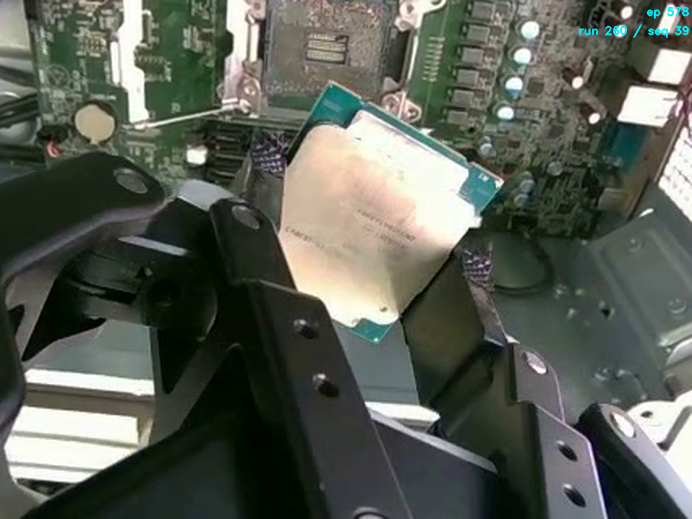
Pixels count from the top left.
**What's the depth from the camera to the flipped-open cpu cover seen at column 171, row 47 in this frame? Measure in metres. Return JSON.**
{"estimate_m": 0.31}

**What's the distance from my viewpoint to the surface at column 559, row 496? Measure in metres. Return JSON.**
{"estimate_m": 0.08}

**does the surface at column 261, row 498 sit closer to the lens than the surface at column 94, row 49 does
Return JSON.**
{"estimate": true}

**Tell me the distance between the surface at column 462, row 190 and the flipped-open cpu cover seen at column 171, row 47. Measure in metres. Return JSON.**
{"estimate_m": 0.22}

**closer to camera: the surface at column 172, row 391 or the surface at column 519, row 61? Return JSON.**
{"estimate": "surface at column 172, row 391"}

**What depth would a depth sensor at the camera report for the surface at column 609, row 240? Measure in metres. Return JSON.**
{"estimate_m": 0.31}

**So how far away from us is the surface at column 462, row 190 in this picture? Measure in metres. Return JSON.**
{"estimate_m": 0.14}

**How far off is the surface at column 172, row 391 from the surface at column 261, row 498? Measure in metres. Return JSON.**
{"estimate_m": 0.04}

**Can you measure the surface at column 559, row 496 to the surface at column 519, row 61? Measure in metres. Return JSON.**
{"estimate_m": 0.26}

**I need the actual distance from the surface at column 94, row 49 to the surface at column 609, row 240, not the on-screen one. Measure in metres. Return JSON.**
{"estimate_m": 0.26}

